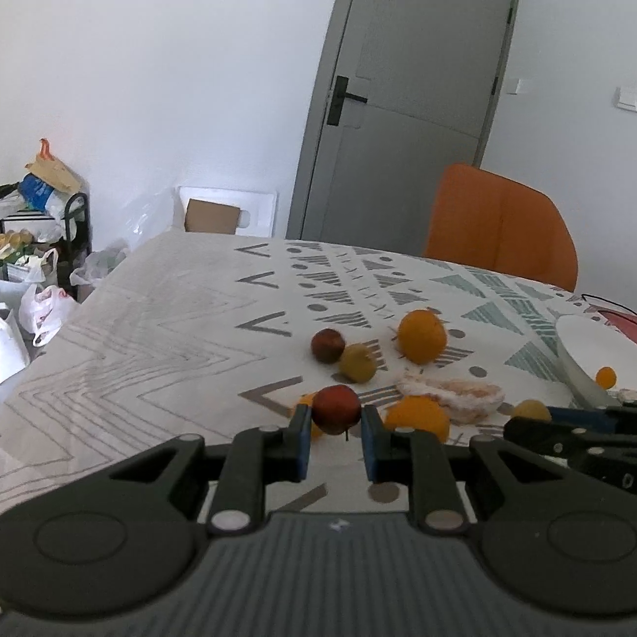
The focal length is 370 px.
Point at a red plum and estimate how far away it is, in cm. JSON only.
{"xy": [336, 408], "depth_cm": 15.3}
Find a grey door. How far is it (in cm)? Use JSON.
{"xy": [406, 113], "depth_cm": 146.3}
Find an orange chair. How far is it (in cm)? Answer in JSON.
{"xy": [499, 231], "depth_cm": 82.7}
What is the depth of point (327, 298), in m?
0.357
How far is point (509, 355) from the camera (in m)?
0.333
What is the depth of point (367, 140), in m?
1.508
